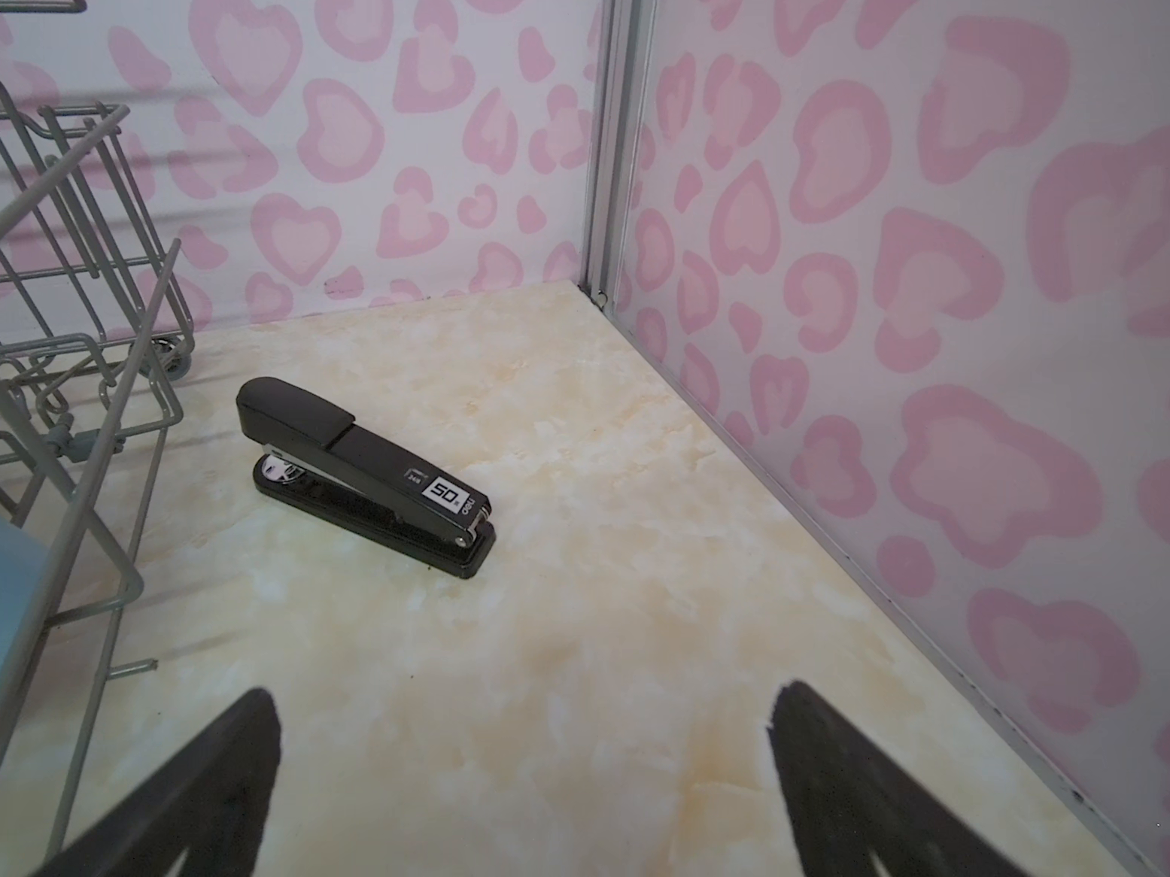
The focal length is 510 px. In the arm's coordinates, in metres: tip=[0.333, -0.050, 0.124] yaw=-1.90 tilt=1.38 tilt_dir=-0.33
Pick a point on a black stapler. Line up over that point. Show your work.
Black stapler: at (326, 468)
Spot straight below the gripper: below the image
Gap right in the image ≈ -0.099 m
Gap up in the image ≈ 0.152 m
Image right, in the arm's axes = (cos(yaw), sin(yaw)) = (cos(-1.90), sin(-1.90)) = (-0.323, -0.946)
Image up, in the arm's axes = (-sin(yaw), cos(yaw)) = (0.946, -0.323)
Move = gap right × image right + gap up × image up = -0.099 × (-0.323, -0.946) + 0.152 × (0.946, -0.323) = (0.176, 0.045) m
New position = tip + move = (0.333, -0.050) + (0.176, 0.045) = (0.509, -0.005) m
Length of the move = √(0.176² + 0.045²) = 0.182 m
Lined up already (within 0.02 m)? 0.182 ≥ 0.02, so no
